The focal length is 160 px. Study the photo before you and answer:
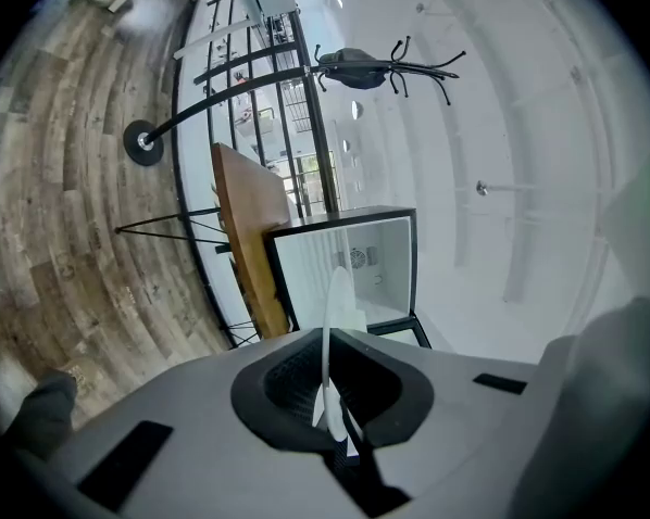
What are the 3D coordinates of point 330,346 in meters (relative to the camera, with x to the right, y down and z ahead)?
(0.004, 0.056, 0.098)

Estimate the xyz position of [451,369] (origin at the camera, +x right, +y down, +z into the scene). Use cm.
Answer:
(5.1, 4.6, 5.0)

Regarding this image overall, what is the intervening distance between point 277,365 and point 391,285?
0.753 meters

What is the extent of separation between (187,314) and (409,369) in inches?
50.44

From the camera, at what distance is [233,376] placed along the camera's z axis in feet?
0.178

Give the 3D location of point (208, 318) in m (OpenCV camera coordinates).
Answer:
(-0.859, 0.445, 1.033)

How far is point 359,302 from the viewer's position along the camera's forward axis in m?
0.820

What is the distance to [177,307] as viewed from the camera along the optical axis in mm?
810

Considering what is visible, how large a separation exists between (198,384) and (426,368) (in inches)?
3.59

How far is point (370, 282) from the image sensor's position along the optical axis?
858mm

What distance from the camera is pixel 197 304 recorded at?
964mm

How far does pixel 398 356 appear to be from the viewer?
0.221ft

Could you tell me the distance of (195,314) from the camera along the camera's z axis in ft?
3.053

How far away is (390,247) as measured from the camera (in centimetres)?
67.9

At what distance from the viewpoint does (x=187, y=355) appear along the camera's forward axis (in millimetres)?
790

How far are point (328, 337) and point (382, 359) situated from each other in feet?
0.132

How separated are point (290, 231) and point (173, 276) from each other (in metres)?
0.904
